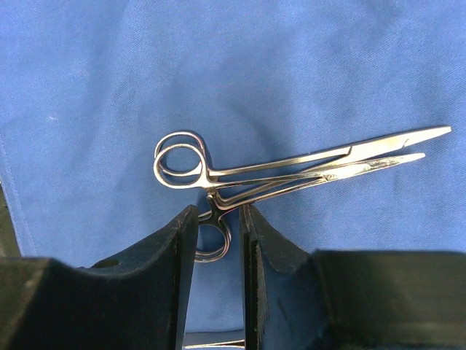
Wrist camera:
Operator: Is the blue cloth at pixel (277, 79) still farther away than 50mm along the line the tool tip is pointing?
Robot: No.
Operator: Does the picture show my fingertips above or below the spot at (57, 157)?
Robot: Below.
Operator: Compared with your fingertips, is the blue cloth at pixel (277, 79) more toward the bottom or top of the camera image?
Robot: Top.
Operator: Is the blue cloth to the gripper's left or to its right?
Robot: Right.
